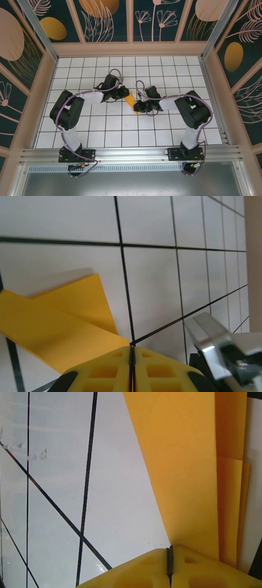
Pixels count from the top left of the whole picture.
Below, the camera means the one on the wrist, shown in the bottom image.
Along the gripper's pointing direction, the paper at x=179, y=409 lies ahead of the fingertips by 0.007 m.
